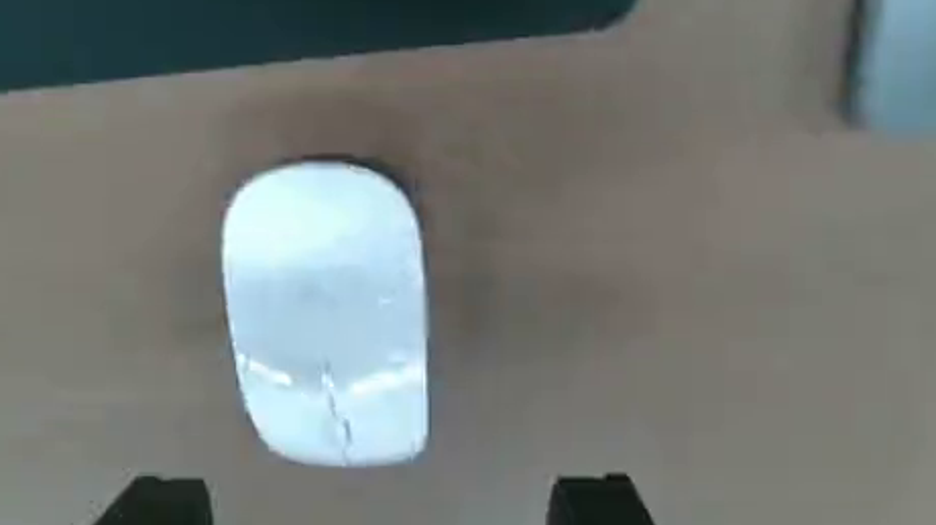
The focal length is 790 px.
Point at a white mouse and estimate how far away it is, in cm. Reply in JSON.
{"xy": [328, 314], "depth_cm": 22.1}
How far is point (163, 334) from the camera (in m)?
0.254
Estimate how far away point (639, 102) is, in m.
0.209
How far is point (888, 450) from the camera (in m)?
0.263
